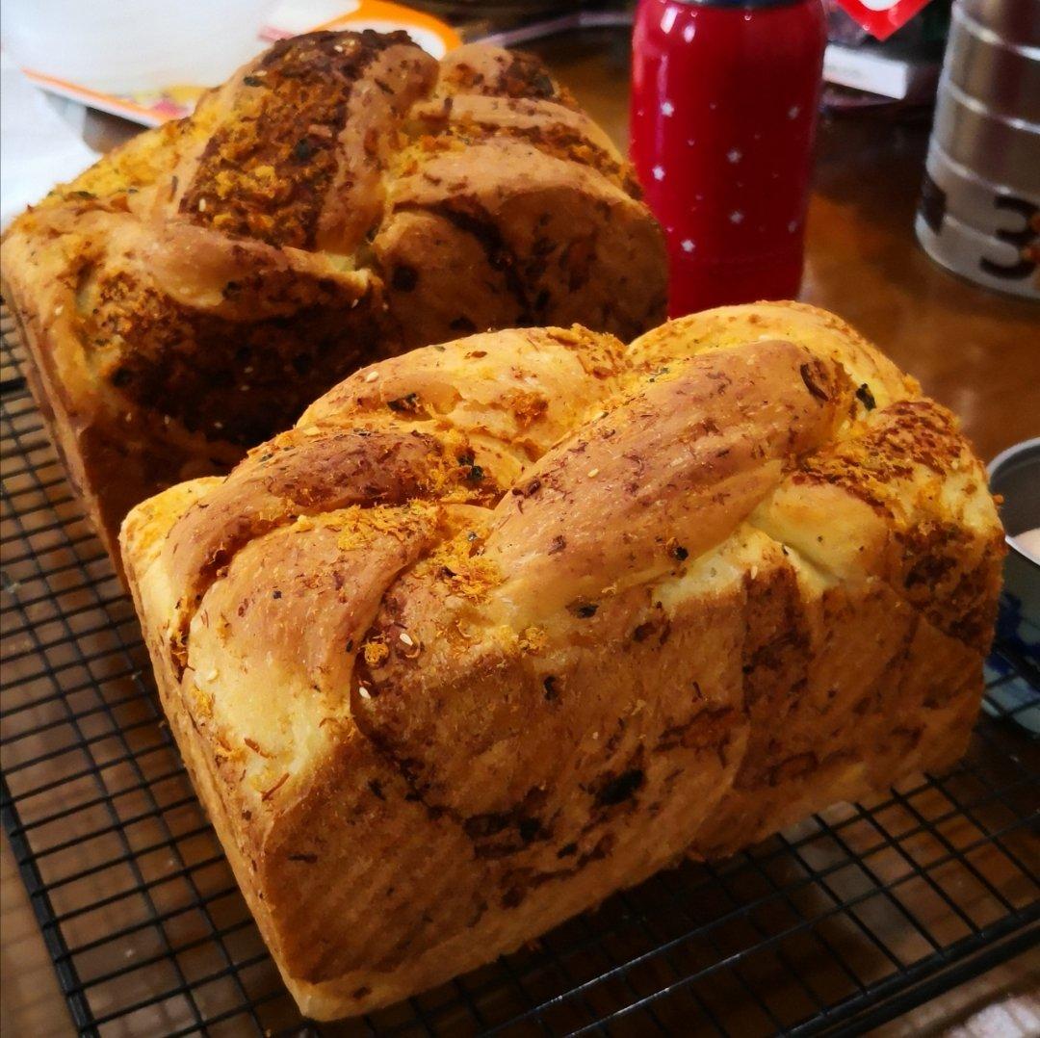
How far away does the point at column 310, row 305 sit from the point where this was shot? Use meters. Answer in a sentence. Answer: Judging by eye, the point at column 310, row 305 is 0.529 m from the camera.
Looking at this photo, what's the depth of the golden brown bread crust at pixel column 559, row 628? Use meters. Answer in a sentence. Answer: The photo places the golden brown bread crust at pixel column 559, row 628 at a depth of 0.396 m.
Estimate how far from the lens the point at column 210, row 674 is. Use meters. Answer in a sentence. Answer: Relative to the camera, the point at column 210, row 674 sits at a depth of 0.403 m.
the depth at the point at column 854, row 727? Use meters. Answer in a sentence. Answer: Judging by eye, the point at column 854, row 727 is 0.455 m from the camera.
